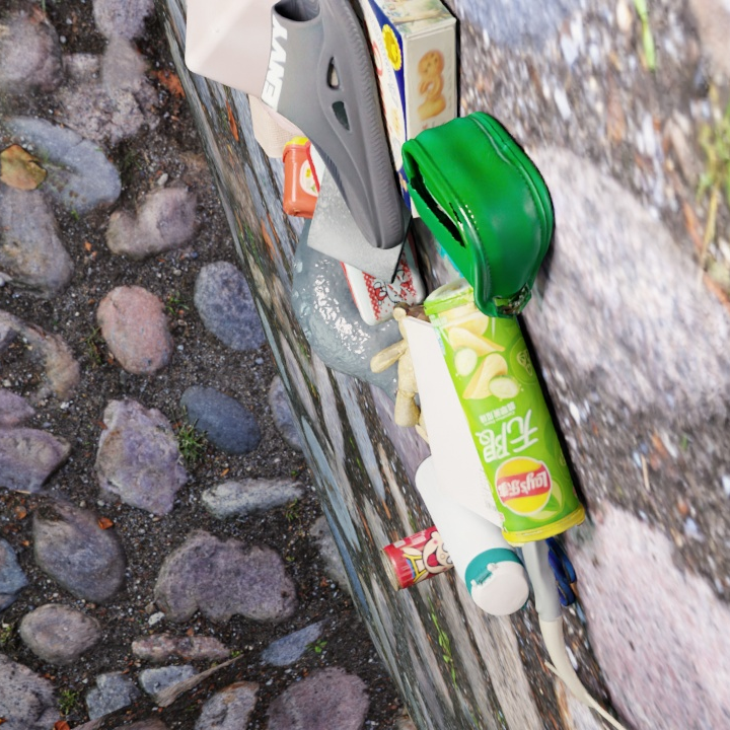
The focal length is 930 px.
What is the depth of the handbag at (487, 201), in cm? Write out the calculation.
Opposite edges: (417, 135), (525, 306)
Physical span across the view ≈ 14.9 cm
Span in the image = √((525 - 417)² + (306 - 135)²) = 202 px
Distance from the camera = focal length · physical span / span in the image = 930 · 14.9 / 202 = 68.6 cm
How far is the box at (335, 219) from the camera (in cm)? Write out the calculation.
Opposite edges: (311, 147), (421, 300)
Physical span across the view ≈ 19.5 cm
Span in the image = √((421 - 311)² + (300 - 147)²) = 188 px
Distance from the camera = focal length · physical span / span in the image = 930 · 19.5 / 188 = 96.5 cm
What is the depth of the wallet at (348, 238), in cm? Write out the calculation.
Opposite edges: (315, 206), (401, 247)
Physical span across the view ≈ 9.2 cm
Span in the image = √((401 - 315)² + (247 - 206)²) = 95 px
Distance from the camera = focal length · physical span / span in the image = 930 · 9.2 / 95 = 90.1 cm
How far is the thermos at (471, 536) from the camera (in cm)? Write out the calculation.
Opposite edges: (425, 459), (515, 612)
Physical span across the view ≈ 19.1 cm
Span in the image = √((515 - 425)² + (612 - 459)²) = 178 px
Distance from the camera = focal length · physical span / span in the image = 930 · 19.1 / 178 = 99.8 cm
